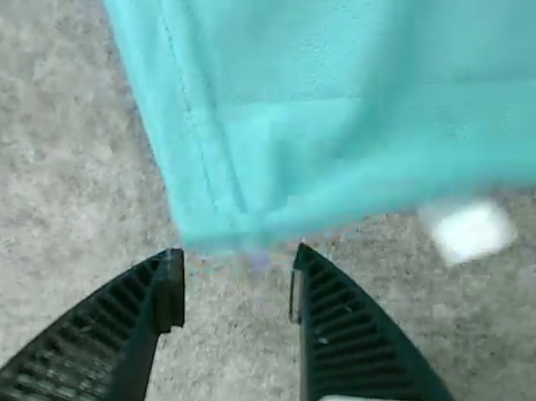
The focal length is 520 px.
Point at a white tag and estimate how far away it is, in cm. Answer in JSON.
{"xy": [467, 229], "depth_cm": 16.4}
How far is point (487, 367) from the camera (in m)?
0.183
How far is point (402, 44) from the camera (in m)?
0.136
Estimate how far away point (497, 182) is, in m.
0.156
